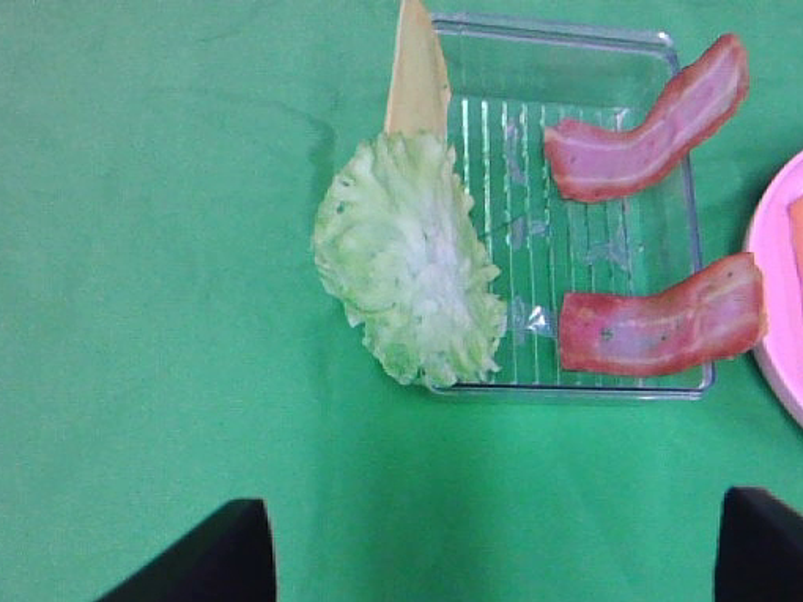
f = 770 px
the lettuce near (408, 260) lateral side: left
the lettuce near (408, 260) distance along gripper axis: 8.7 inches
